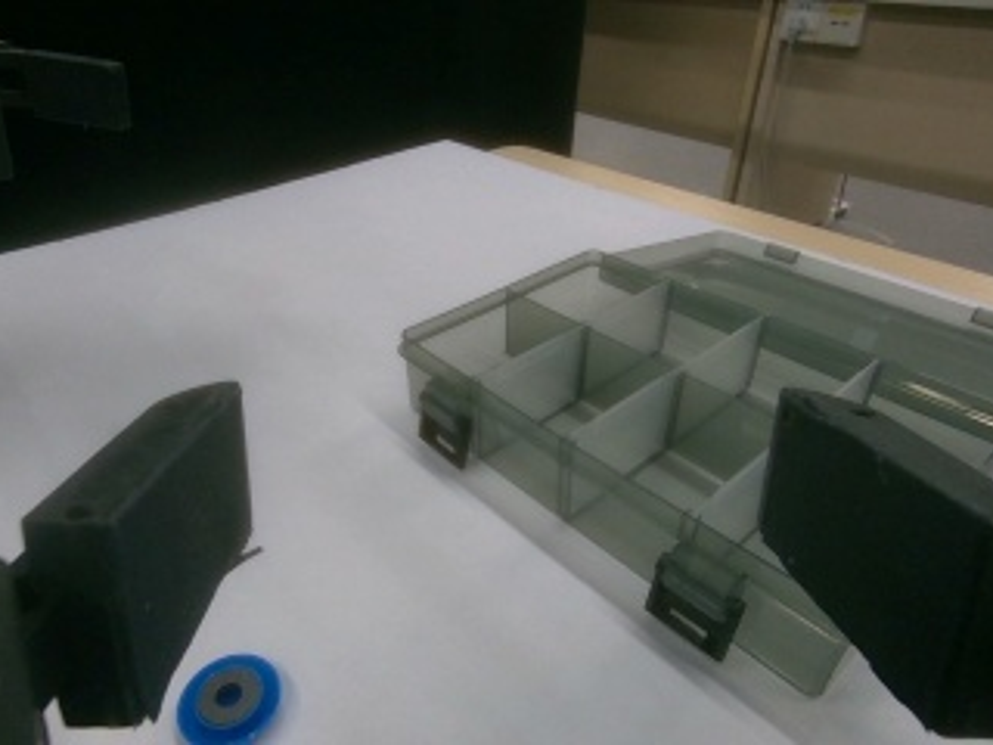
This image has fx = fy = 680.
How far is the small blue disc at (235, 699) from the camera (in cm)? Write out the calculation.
Actual size ≈ 2.8 cm
Endpoints: (181, 699), (277, 699)
Size in pixels = 277 - 181 = 96 px
Distance = focal length × actual size / size in pixels = 680 × 2.8 / 96 = 19.8 cm
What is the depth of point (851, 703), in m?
0.19
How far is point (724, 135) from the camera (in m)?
1.63
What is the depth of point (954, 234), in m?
1.56
